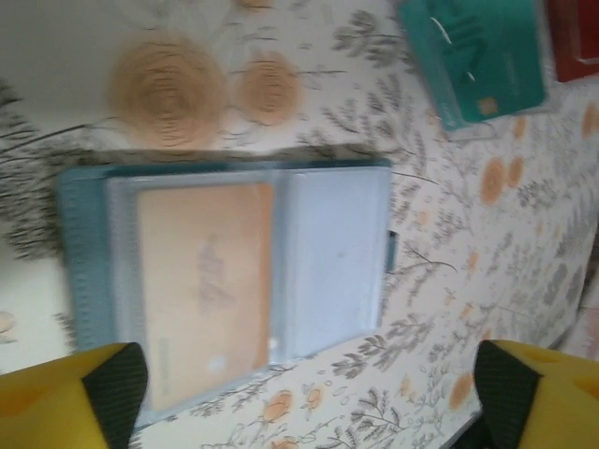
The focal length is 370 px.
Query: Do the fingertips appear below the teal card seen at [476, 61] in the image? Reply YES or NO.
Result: YES.
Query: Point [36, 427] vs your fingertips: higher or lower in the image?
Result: In the image, point [36, 427] appears lower than the fingertips.
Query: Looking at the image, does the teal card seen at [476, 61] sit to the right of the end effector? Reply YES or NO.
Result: YES
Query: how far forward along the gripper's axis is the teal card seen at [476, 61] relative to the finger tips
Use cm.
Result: 14.3 cm ahead.
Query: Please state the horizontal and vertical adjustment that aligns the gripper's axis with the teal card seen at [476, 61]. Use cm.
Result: You'd move 9.1 cm right and 6.6 cm up.
